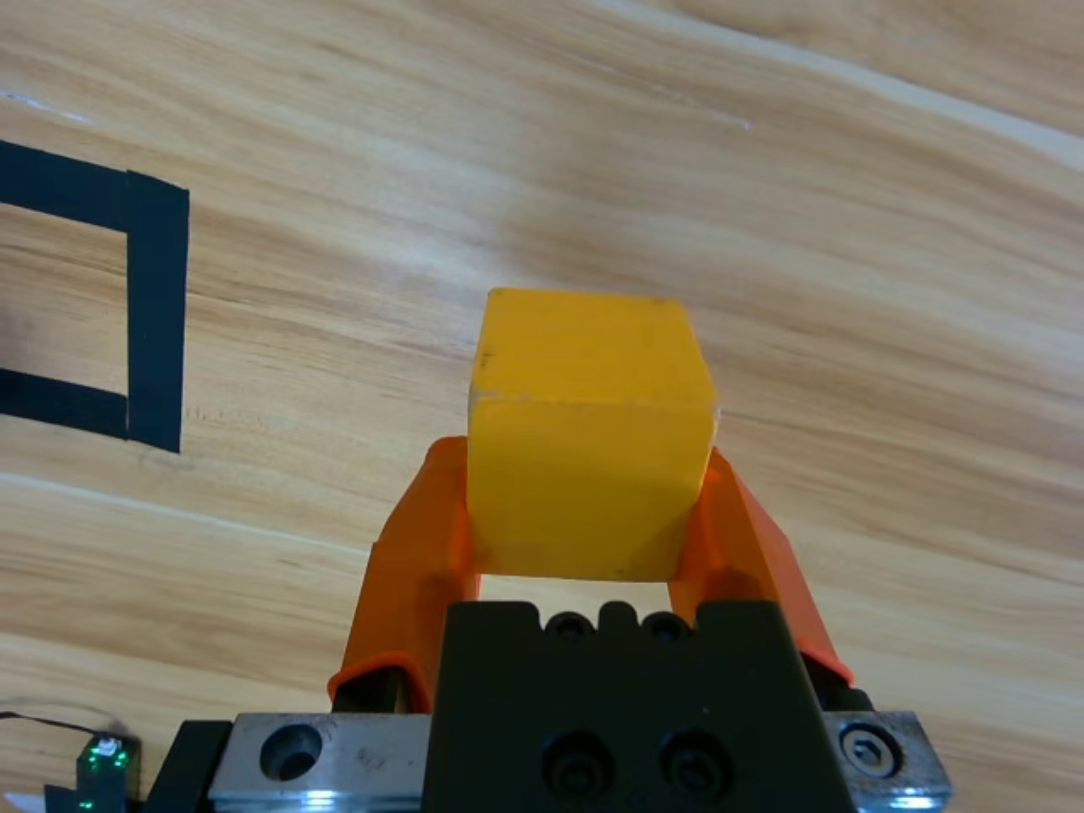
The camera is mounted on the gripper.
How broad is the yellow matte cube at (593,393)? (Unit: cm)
~4.1 cm
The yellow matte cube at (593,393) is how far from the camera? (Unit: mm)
~111 mm
